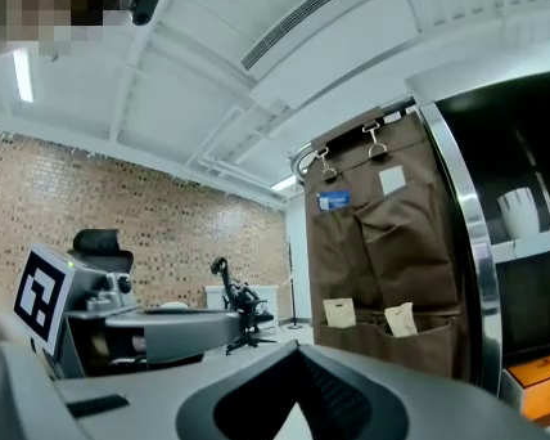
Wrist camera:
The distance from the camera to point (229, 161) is 315.3 cm.
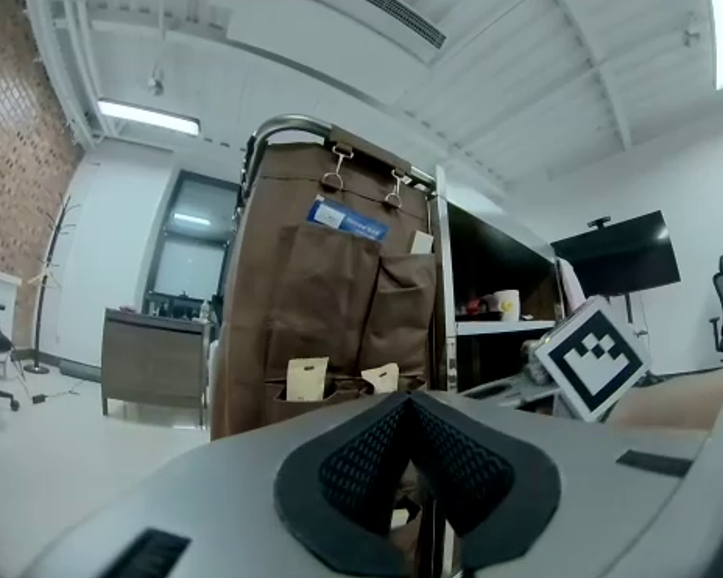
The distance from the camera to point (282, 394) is 25.1 cm.
